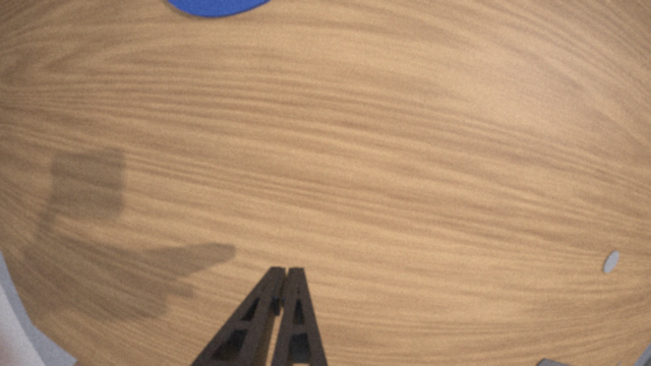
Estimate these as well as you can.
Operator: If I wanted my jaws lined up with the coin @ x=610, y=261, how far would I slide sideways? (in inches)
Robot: Right by 9.9 in
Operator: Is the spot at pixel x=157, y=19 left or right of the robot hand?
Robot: Left
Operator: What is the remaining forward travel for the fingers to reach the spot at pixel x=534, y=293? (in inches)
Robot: 1.4 in
